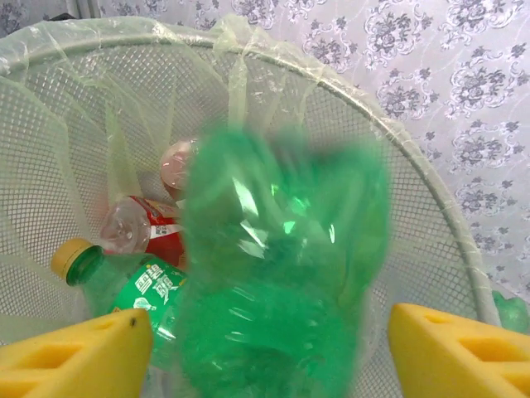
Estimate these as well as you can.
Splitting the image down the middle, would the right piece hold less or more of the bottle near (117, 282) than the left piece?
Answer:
less
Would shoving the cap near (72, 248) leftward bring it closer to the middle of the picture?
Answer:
no
